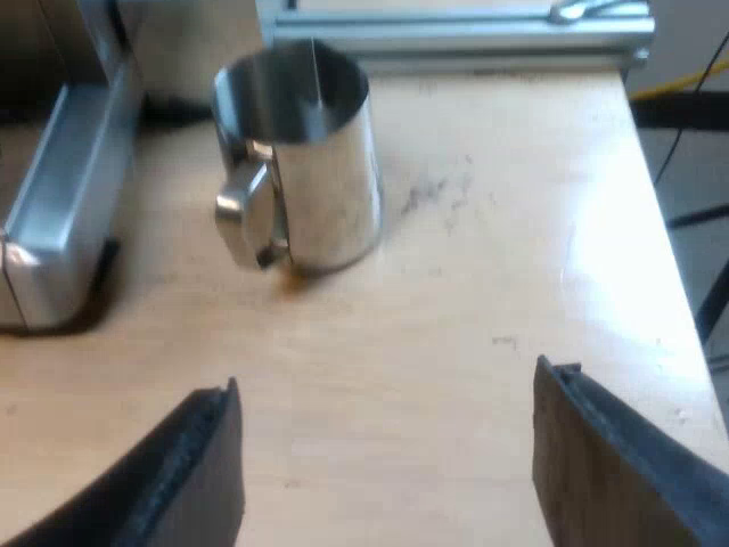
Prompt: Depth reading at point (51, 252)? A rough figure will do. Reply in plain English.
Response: Roughly 12 inches.

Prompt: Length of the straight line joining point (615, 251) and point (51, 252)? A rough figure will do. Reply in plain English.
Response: About 11 inches apart.

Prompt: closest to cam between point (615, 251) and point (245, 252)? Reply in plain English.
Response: That's point (245, 252).

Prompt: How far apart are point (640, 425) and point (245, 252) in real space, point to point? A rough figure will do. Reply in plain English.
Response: About 9 inches, straight-line.

